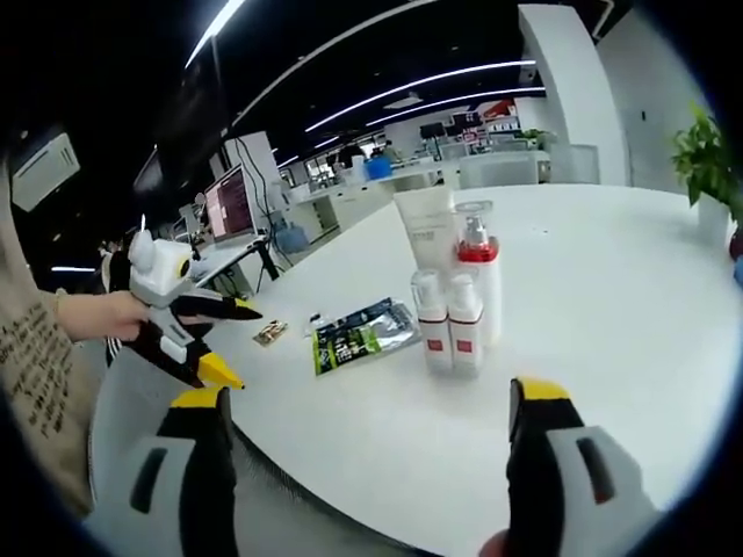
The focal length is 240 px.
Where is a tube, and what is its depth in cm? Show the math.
Pixel: (427, 238)
Opposite edges: (407, 233), (456, 225)
Span in pixels = sqrt((456 - 407)^2 + (233 - 225)^2) = 50 px
Actual span ≈ 4.9 cm
Depth = focal length * actual span / span in pixels = 240 * 4.9 / 50 = 23.5 cm
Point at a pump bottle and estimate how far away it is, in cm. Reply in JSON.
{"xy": [482, 270], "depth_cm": 20.3}
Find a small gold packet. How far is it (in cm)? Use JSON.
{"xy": [269, 332], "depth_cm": 44.5}
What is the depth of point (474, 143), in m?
3.692
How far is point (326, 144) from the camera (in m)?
4.876
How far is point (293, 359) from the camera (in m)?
0.352
